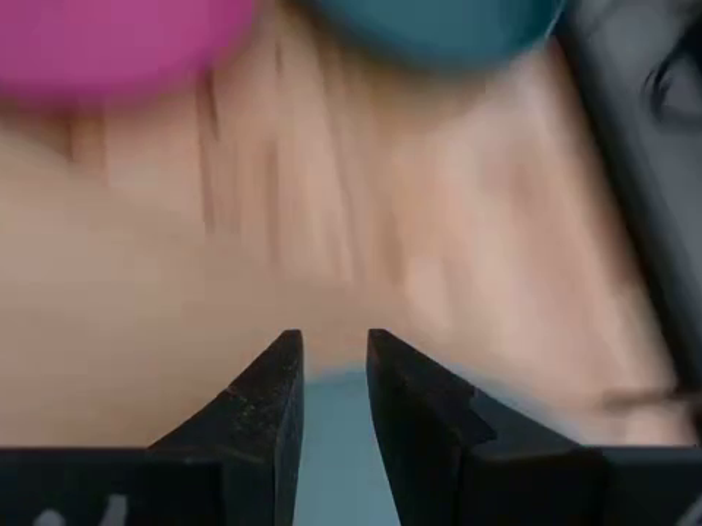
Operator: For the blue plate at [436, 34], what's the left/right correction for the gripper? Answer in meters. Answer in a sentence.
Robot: I need to move sideways to line up with the blue plate at [436, 34], and the move is 0.082 m to the right.
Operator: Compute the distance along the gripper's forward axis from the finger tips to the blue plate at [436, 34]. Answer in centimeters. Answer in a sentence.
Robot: The gripper's remaining advance to be level with the blue plate at [436, 34] is 25.2 cm.
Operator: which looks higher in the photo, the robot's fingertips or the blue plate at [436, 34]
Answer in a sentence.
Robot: In the photo, the blue plate at [436, 34] appears higher than the robot's fingertips.
